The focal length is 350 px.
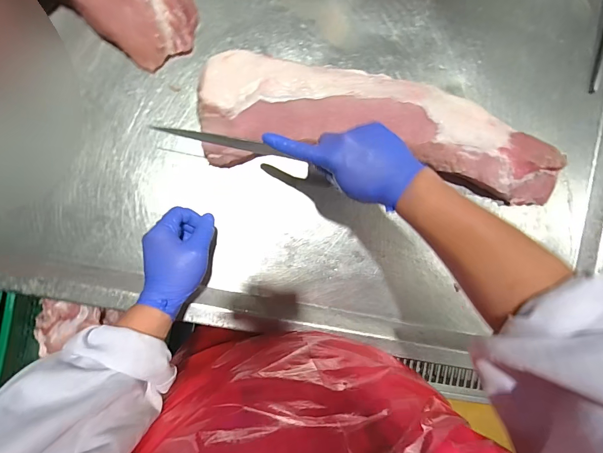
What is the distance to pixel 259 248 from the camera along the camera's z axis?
524 millimetres

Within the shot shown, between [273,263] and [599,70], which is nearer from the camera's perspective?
[273,263]

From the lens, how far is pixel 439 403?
1.061ft

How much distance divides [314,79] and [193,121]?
186 mm

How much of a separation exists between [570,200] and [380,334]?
405mm

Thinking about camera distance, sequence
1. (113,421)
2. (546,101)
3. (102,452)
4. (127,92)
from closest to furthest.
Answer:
(102,452), (113,421), (127,92), (546,101)

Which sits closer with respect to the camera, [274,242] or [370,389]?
[370,389]

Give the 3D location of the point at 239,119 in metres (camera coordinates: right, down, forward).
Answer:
(-0.083, -0.145, 0.467)

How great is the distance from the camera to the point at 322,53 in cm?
54.0

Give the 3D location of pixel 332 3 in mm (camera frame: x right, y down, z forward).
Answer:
(48, -349, 540)

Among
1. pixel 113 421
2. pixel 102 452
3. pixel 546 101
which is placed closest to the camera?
pixel 102 452

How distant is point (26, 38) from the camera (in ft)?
1.575

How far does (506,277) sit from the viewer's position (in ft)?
1.016

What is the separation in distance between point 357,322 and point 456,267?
8.67 inches

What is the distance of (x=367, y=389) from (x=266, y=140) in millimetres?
295

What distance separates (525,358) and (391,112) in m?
0.345

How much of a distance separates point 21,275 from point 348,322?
45.7cm

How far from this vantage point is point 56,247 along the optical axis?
47.9 centimetres

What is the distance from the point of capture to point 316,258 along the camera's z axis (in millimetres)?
530

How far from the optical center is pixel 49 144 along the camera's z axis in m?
0.488

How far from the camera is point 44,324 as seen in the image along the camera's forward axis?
82.8cm

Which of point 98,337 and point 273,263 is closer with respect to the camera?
point 98,337

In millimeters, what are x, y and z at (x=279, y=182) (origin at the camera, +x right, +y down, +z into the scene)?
(-34, -67, 525)
